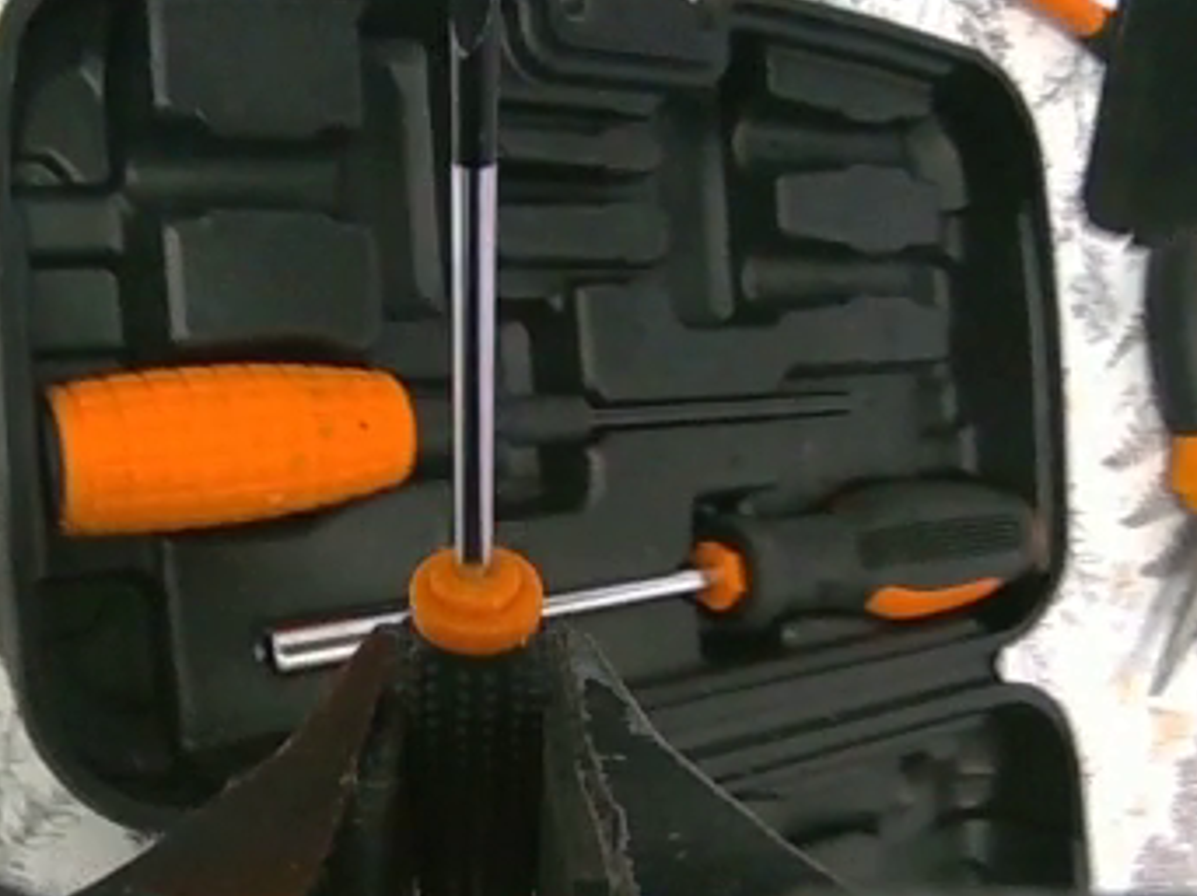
From the camera's view, does putting your hand on the right side of the screwdriver located at x=897, y=551 and pushing move the screwdriver located at x=897, y=551 toward the fat orange handle located at x=197, y=446?
Answer: yes
Assuming x increases rightward, does the screwdriver located at x=897, y=551 have a larger x-coordinate than the image's centre pixel?
Answer: yes
Of the left or right border of the picture, which does the fat orange handle located at x=197, y=446 sit nearer to?
Answer: left
